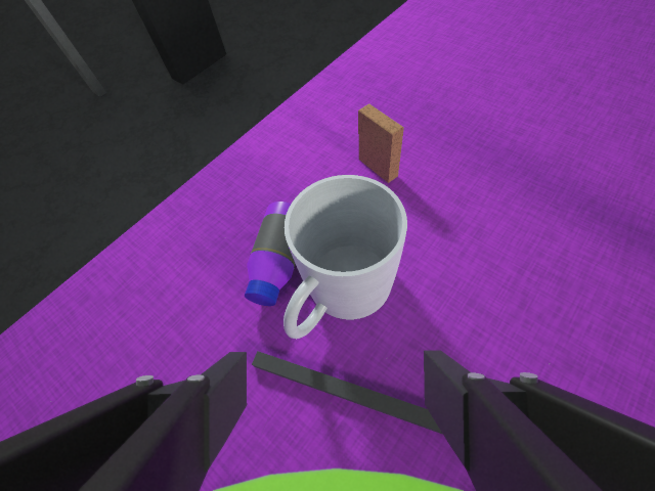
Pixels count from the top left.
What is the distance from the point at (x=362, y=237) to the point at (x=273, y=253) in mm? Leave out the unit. 91
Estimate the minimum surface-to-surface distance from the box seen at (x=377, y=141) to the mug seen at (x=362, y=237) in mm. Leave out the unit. 86
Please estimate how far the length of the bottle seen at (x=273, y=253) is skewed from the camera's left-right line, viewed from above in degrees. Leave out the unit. 78
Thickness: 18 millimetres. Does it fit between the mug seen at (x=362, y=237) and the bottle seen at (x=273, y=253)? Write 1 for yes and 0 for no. 0
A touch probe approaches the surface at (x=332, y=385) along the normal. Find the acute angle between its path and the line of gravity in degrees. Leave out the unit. 0
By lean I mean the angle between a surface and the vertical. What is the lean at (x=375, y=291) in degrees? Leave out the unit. 2
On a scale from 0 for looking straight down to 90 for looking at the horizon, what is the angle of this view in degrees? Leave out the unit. 31
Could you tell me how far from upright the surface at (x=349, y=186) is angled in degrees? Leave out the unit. 1
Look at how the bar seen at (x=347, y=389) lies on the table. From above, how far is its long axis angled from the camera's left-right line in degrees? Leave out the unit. 19
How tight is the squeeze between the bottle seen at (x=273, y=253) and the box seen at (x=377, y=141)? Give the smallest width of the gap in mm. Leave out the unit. 107
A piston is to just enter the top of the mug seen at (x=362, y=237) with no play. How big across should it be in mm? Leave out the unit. 86
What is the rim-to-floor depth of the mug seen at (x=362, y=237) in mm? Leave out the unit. 100
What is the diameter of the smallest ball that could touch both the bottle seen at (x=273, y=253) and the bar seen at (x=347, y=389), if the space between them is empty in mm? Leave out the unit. 43
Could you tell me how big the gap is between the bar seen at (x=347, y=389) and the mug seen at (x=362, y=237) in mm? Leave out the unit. 27
